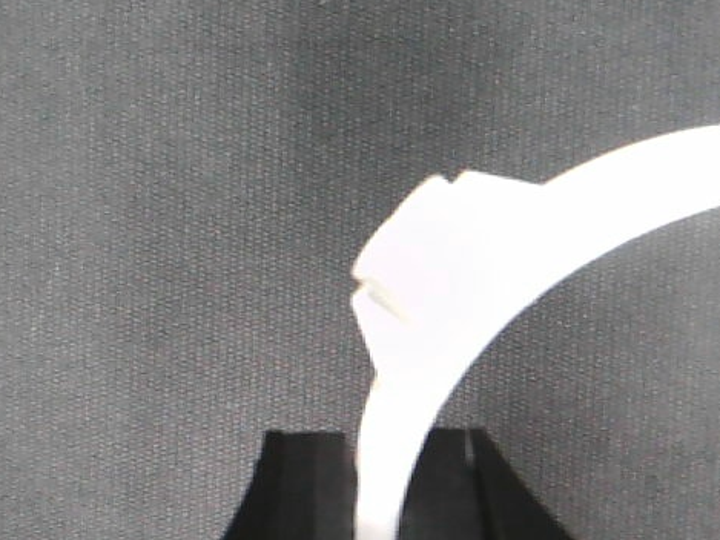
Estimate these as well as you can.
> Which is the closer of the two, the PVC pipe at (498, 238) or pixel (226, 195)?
PVC pipe at (498, 238)
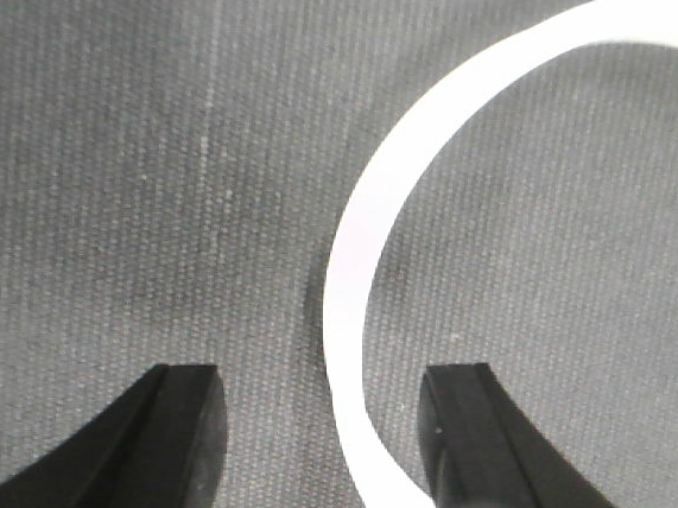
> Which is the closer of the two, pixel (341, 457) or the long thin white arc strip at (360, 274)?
long thin white arc strip at (360, 274)
